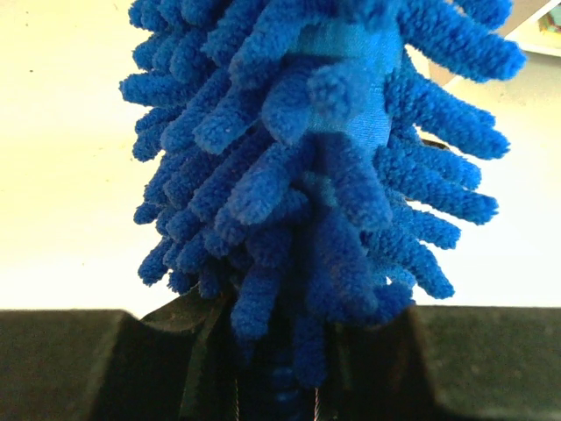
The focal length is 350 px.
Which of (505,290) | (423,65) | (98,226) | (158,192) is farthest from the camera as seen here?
(423,65)

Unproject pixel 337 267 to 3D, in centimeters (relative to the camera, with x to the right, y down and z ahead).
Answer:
(1.1, 1.1, 6.7)

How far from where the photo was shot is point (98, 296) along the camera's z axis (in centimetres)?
35.7

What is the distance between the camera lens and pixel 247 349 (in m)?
0.076

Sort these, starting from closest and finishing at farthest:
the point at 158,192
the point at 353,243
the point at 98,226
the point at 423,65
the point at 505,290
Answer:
the point at 353,243 → the point at 158,192 → the point at 98,226 → the point at 505,290 → the point at 423,65

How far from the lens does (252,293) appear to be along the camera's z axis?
7.4 centimetres

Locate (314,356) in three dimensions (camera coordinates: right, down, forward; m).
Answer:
(0.007, 0.031, 0.073)

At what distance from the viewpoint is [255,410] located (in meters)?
0.088

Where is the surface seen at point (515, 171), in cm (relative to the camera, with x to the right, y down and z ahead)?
(35.1, -5.8, 50.9)

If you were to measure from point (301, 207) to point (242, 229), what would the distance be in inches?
0.51

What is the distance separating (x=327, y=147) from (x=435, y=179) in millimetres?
26

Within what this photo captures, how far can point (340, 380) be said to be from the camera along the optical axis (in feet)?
0.198

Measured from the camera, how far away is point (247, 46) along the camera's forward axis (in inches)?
2.48

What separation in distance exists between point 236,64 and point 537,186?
597 mm

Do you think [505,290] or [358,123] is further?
[505,290]

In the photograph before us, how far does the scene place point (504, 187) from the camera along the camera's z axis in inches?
19.62

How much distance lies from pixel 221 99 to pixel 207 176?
18mm

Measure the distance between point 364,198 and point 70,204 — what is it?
391 millimetres

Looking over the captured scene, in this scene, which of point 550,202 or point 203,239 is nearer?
point 203,239

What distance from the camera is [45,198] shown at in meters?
0.365

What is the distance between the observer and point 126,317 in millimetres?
34

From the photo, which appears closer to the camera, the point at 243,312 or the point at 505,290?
the point at 243,312

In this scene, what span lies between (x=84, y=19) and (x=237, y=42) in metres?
0.456
